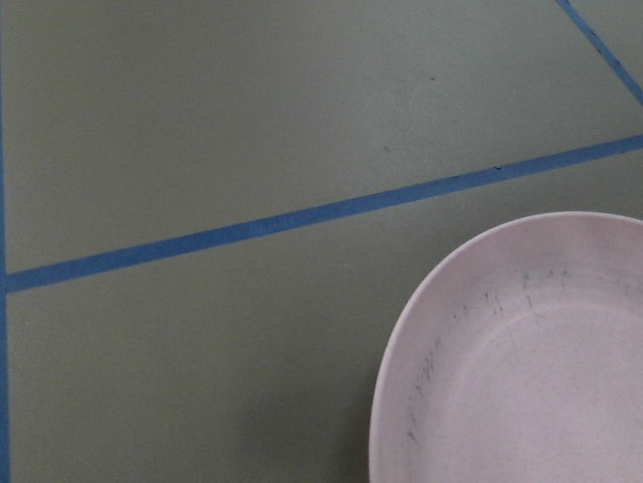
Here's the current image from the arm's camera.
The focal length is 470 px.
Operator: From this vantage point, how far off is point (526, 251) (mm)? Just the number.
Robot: 221
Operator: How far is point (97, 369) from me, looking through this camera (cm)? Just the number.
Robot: 19.5
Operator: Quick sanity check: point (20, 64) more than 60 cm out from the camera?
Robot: no
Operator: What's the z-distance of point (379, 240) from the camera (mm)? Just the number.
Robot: 240
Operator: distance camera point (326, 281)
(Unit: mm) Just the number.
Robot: 226
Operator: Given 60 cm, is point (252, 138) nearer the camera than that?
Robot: yes
